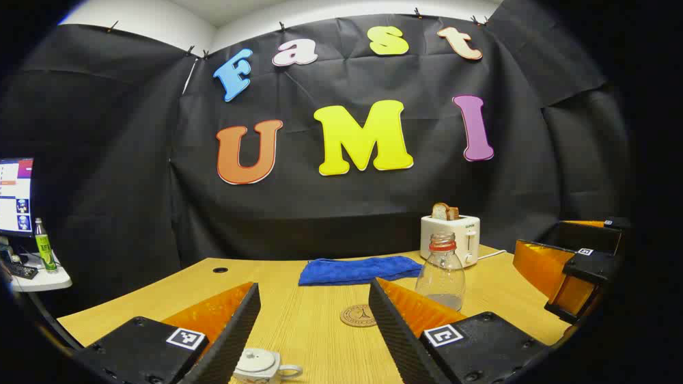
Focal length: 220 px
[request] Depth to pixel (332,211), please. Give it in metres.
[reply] 0.754 m
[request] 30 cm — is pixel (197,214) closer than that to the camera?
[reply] no
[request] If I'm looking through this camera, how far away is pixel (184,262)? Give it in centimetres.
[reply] 77.6 cm
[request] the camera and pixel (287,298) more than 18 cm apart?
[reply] yes
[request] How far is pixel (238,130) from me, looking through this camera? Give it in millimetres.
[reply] 841 mm
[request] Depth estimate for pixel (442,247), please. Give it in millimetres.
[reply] 255 mm
